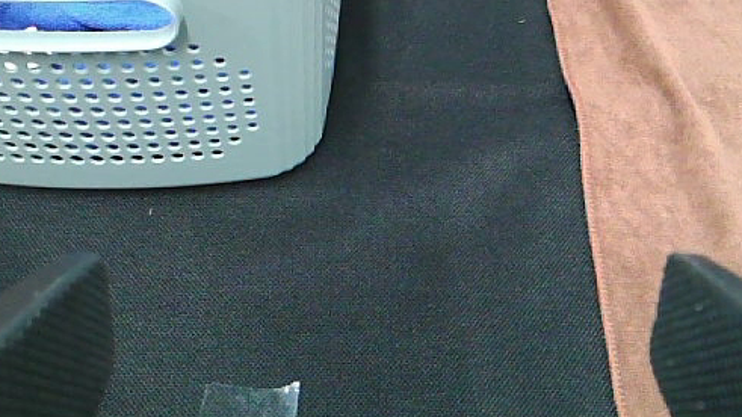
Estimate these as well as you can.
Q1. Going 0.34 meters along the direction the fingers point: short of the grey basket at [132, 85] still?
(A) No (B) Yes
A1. A

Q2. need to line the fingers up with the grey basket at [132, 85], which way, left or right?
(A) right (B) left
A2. B

